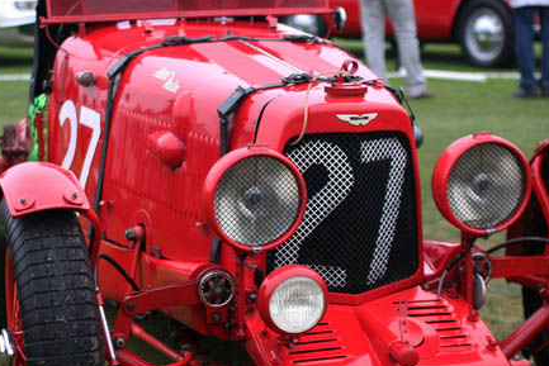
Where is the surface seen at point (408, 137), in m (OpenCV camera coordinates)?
(0.41, -0.14, 3.33)

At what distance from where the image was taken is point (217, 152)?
3.34 m

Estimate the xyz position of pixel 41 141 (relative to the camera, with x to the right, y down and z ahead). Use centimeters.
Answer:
(-105, -19, 480)

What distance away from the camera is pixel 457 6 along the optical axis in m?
12.9

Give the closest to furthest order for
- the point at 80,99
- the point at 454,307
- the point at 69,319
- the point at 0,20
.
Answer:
the point at 69,319, the point at 454,307, the point at 80,99, the point at 0,20

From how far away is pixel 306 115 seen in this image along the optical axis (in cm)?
313

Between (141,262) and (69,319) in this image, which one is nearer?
(69,319)

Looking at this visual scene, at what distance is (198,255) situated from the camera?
3.43m

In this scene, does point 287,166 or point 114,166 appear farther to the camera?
point 114,166

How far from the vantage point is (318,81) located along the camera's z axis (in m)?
3.37

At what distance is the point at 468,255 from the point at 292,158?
2.10ft

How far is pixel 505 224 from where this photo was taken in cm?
325

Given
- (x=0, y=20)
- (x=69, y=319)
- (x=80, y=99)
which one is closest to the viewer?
(x=69, y=319)

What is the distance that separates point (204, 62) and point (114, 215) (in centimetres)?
66

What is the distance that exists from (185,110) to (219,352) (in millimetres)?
1144

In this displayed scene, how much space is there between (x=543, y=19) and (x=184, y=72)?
730cm

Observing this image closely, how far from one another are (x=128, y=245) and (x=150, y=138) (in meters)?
0.43

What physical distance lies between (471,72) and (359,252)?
9.51 metres

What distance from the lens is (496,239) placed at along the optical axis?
19.8 feet

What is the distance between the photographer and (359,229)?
10.8 feet

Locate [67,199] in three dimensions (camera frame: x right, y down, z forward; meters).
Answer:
(-0.58, 0.05, 3.00)

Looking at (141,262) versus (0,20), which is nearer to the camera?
(141,262)

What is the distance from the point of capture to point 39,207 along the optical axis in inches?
116
